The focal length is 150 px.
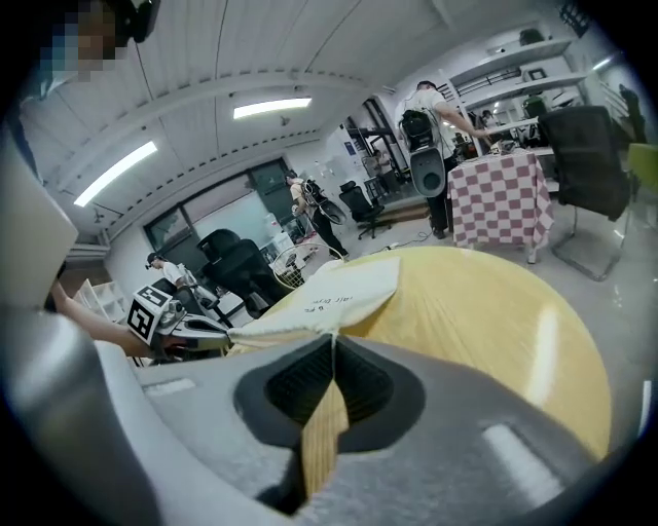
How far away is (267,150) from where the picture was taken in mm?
3030

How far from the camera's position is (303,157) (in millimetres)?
3609

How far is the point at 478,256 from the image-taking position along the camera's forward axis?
21.1cm

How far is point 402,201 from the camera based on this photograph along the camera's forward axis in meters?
3.349

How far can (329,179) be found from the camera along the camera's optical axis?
349.2cm

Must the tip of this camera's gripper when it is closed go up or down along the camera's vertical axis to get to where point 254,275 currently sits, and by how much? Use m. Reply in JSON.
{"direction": "down", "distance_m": 0.084}

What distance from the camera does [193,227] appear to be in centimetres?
264.0

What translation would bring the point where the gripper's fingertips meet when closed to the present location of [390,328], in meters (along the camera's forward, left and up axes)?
(0.099, -0.089, -0.049)

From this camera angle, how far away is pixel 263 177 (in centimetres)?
342.7

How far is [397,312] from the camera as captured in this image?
0.221m

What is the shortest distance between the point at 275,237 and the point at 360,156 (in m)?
3.924

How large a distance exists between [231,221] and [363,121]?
632.8cm

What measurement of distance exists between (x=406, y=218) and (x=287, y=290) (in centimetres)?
261.0

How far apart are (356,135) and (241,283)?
6.293 m

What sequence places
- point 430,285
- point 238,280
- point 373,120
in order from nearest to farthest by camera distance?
point 430,285 < point 238,280 < point 373,120

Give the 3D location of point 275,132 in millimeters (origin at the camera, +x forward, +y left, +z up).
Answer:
(2762, 1278, 2763)

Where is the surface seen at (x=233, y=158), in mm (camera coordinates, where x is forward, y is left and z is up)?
(2660, 2113, 2106)

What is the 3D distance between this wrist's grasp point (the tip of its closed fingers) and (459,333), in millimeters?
161

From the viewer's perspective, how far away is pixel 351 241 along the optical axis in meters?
3.263

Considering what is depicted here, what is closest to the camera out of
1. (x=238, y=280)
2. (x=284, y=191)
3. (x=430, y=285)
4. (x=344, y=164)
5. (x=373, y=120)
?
(x=430, y=285)

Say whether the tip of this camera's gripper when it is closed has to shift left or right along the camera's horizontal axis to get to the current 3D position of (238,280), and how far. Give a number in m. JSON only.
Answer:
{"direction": "left", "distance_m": 0.708}

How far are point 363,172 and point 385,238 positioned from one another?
10.735ft

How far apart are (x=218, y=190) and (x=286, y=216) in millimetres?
1727

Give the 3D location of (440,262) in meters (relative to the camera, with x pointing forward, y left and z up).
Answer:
(0.256, -0.200, -0.009)

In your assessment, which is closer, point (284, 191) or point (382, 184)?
point (284, 191)

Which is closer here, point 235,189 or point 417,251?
point 417,251

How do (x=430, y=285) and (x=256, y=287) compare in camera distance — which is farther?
(x=256, y=287)
